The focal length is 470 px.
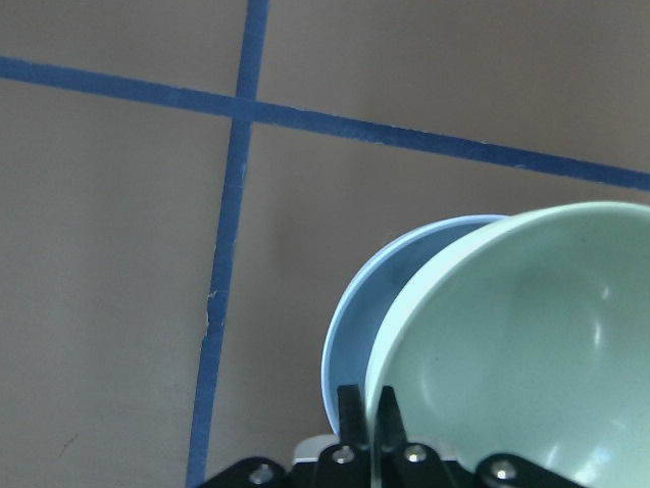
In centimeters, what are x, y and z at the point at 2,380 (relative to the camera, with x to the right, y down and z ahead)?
(-16.8, 7.1, 24.6)

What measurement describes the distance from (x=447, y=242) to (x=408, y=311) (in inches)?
2.27

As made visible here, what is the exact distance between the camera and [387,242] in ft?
0.81

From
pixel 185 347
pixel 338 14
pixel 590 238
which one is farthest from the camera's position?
pixel 185 347

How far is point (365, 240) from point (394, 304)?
0.08m

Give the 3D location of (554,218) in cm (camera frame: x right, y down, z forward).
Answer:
(7.3, -0.8, 15.0)

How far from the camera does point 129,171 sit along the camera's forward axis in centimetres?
23.1

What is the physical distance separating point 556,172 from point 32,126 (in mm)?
261

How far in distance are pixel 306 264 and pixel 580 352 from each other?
13.0 centimetres

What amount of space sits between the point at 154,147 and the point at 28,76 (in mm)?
64

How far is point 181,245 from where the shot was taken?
0.785 ft

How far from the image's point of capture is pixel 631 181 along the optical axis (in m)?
0.25

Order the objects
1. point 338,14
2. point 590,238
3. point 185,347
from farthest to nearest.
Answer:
point 185,347
point 338,14
point 590,238

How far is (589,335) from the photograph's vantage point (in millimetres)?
186

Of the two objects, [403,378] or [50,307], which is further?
[50,307]

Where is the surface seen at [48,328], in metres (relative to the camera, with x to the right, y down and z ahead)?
(-0.141, 0.043, 0.242)

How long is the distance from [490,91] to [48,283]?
241mm

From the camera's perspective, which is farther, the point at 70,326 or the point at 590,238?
the point at 70,326

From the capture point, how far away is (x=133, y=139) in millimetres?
228

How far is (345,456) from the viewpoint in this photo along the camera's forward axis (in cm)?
11.1

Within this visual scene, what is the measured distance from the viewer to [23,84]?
220mm

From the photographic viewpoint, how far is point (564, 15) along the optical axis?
23.3 cm

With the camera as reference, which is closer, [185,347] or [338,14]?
[338,14]
